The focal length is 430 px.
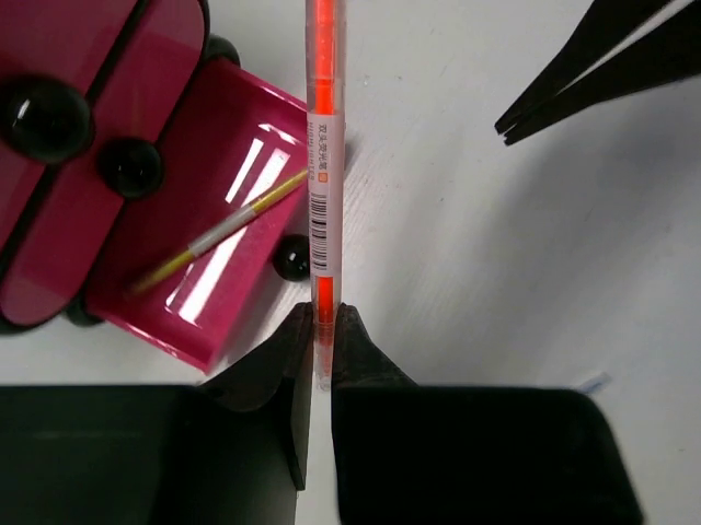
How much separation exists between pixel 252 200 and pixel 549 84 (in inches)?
7.86

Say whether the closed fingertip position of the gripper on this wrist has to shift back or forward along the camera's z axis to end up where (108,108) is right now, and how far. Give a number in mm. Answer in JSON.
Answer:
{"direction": "forward", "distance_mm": 41}

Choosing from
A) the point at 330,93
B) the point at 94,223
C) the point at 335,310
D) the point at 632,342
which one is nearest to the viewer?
the point at 330,93

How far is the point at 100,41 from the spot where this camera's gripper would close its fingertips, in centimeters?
14.1

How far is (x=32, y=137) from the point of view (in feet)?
0.473

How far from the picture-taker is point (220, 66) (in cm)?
25.9

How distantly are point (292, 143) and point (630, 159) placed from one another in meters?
0.227

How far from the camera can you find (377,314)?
288 millimetres

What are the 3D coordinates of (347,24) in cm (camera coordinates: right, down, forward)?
(0.4, -17.2, 30.3)

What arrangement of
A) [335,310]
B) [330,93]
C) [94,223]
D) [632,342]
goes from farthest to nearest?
[632,342] > [94,223] > [335,310] > [330,93]

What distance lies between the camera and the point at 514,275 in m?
0.285

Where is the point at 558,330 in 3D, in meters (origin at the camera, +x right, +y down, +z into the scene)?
(0.142, 0.042, 0.281)

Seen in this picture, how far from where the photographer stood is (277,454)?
0.062 meters

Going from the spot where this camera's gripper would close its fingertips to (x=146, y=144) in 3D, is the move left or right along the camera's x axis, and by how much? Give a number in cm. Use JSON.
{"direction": "left", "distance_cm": 8.8}

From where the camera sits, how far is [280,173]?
0.291m

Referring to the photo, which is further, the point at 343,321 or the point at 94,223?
the point at 94,223

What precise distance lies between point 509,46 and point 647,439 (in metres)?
0.277

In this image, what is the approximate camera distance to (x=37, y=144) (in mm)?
146

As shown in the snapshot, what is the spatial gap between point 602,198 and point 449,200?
102 mm

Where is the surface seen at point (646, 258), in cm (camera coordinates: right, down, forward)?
(20.1, -0.5, 28.0)

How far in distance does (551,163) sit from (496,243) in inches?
2.60

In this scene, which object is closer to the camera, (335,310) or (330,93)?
(330,93)

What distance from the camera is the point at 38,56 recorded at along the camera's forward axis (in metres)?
0.149

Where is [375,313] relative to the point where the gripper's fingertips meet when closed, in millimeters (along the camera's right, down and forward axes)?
(27, 14, 139)

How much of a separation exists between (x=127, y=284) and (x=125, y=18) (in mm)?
163

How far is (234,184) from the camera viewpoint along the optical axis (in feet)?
0.954
